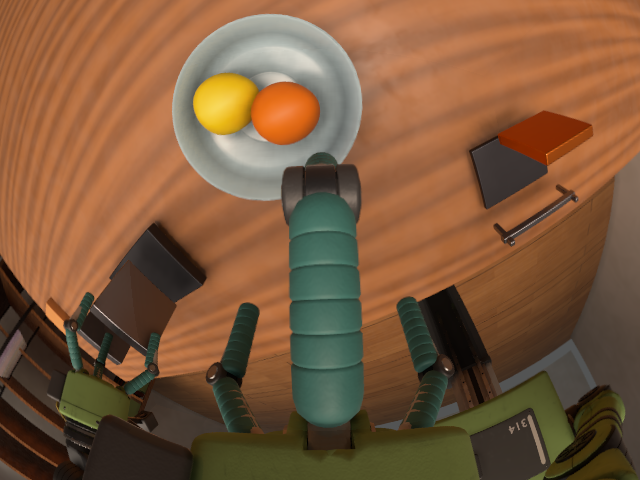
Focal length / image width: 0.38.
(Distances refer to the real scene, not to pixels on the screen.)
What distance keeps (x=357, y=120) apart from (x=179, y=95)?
171mm

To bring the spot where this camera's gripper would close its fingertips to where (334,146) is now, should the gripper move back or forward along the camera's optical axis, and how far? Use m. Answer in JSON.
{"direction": "forward", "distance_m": 0.091}

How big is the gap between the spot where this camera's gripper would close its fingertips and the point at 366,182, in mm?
174

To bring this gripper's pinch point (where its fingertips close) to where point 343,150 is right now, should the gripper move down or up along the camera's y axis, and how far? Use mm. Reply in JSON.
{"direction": "up", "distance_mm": 98}

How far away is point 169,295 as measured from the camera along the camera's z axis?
1.150ft

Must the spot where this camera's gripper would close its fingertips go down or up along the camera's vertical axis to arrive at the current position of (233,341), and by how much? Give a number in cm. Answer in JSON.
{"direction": "down", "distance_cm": 3.8}

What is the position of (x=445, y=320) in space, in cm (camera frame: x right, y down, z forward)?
(39.9, 25.6, 67.3)

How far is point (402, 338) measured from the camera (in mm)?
1867

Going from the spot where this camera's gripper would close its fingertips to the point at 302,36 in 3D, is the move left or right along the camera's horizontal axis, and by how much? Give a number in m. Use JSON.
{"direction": "left", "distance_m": 0.019}

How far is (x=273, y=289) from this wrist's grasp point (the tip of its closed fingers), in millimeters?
260

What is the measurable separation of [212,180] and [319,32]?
0.17m

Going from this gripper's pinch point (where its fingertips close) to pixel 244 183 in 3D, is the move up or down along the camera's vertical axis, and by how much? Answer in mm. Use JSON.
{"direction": "up", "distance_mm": 76}

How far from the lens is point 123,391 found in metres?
0.17

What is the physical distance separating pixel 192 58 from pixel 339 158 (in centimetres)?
17.1

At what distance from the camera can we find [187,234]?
0.32 metres

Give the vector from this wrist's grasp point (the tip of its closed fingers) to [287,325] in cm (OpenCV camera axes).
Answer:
(-6.3, 13.9, 29.2)

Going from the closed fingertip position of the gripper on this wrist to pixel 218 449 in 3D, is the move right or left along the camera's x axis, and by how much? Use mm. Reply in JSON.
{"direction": "left", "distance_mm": 23}

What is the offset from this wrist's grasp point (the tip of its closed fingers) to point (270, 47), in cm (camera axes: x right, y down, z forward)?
(-5.1, -20.4, 4.8)

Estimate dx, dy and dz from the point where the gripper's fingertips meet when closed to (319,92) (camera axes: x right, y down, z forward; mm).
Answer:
(-4, -163, 78)

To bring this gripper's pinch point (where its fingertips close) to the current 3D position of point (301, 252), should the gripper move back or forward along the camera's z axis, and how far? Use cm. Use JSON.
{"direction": "back", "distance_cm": 8.9}
